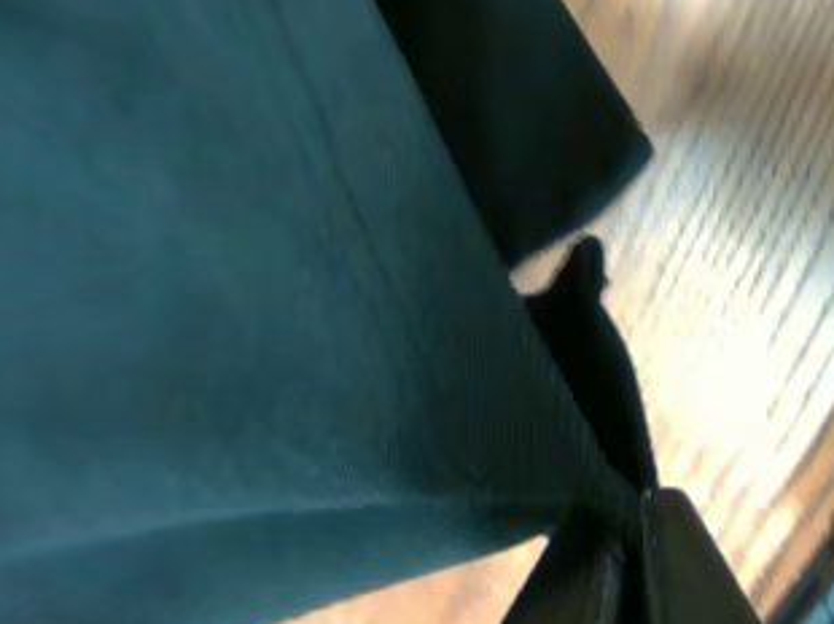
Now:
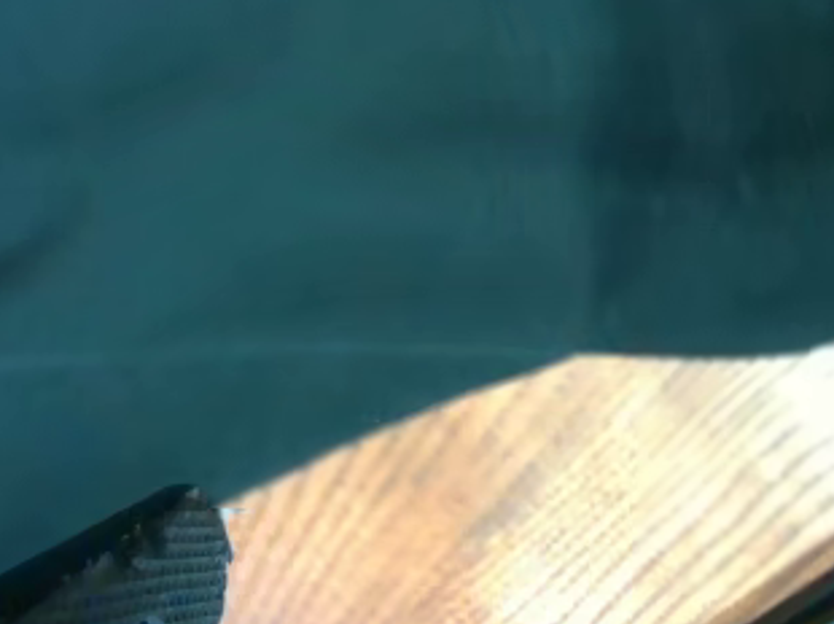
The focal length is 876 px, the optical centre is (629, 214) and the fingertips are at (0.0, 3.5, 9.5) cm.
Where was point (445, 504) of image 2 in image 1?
[417, 596]
